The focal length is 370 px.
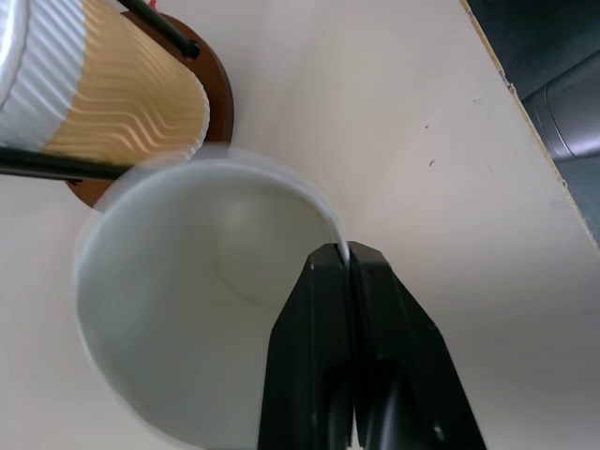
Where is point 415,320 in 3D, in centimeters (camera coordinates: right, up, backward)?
(2.1, -1.7, -6.6)

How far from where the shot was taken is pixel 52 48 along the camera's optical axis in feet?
0.314

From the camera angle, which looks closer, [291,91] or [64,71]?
[64,71]

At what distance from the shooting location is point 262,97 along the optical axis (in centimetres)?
18.7

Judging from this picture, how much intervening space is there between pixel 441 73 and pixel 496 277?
0.097 meters

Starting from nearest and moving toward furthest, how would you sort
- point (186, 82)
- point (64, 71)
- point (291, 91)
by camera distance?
1. point (64, 71)
2. point (186, 82)
3. point (291, 91)

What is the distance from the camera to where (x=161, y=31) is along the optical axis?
6.30 inches

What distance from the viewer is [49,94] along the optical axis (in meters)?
0.099

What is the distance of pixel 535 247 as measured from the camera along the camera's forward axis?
16.4cm

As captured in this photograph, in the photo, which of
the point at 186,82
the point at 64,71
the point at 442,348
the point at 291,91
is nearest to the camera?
the point at 442,348

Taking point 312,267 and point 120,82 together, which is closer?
point 312,267

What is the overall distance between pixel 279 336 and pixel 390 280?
24mm

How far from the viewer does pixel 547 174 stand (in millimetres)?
160

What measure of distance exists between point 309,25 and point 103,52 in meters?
0.103

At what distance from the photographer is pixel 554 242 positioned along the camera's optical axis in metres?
0.162

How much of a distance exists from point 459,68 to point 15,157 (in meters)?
0.172

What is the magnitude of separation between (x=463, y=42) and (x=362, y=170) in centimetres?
7.2

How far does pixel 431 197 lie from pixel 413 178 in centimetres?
1.2

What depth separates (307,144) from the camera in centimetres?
18.3

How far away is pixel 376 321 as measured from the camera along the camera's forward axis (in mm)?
64

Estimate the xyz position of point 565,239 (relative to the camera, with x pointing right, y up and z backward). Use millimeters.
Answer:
(117, -6, -161)

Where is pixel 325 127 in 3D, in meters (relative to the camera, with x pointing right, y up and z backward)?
(0.012, 0.048, -0.181)

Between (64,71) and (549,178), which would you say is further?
(549,178)
